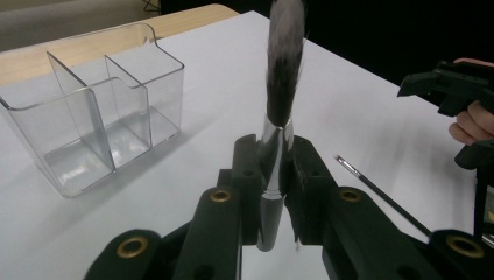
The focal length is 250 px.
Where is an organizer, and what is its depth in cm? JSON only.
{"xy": [94, 111], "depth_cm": 17.8}
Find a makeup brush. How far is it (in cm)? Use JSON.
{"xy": [286, 42], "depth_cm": 6.2}
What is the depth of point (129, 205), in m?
0.220
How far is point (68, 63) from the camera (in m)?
0.199
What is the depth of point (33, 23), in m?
1.465
